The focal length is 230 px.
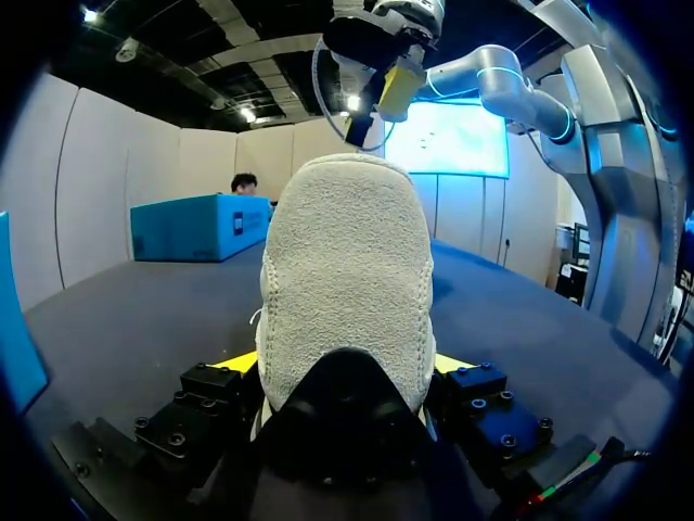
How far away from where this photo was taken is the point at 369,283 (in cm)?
9.0

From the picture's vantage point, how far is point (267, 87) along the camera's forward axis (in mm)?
3693

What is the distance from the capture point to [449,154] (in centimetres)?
147.7

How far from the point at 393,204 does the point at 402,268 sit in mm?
28

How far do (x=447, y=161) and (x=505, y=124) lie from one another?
0.606 m

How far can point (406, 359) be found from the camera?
85 millimetres

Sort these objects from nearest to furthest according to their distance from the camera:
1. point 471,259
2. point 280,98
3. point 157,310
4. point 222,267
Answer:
point 157,310
point 222,267
point 471,259
point 280,98

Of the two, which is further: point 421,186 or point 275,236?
point 421,186

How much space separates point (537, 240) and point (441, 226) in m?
1.247

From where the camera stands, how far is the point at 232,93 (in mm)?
3701

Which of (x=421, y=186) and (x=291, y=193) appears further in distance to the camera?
(x=421, y=186)

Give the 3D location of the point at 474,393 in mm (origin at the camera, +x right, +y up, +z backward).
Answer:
(49, -48, -67)

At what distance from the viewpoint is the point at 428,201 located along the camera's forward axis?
6.897 feet

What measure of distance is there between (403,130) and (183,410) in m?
2.086

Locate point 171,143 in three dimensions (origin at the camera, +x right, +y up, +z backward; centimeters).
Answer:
(-184.8, 130.5, -166.4)

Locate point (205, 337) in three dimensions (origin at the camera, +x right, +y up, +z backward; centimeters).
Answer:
(-12.6, -6.4, -17.3)

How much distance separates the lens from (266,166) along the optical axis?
2433 millimetres

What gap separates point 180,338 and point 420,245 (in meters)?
0.208

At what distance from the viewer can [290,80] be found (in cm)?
356.5

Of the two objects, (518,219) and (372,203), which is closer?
(372,203)

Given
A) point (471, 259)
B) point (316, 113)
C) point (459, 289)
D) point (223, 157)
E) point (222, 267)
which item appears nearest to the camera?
point (459, 289)

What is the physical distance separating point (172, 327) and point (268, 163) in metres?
2.679

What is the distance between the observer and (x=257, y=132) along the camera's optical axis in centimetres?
235.0
